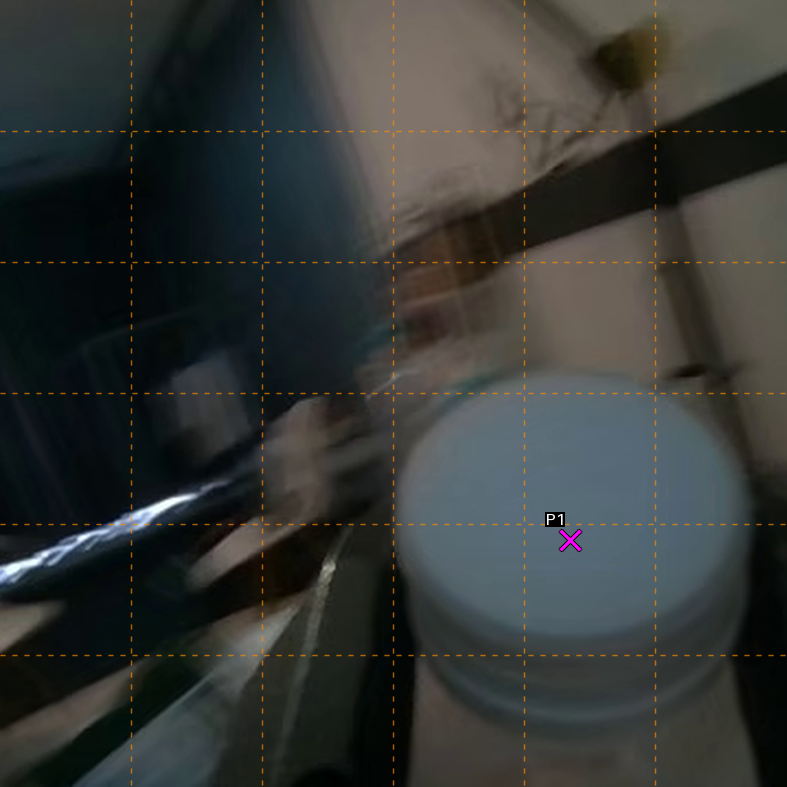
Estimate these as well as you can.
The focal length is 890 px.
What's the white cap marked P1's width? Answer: 3.3 cm
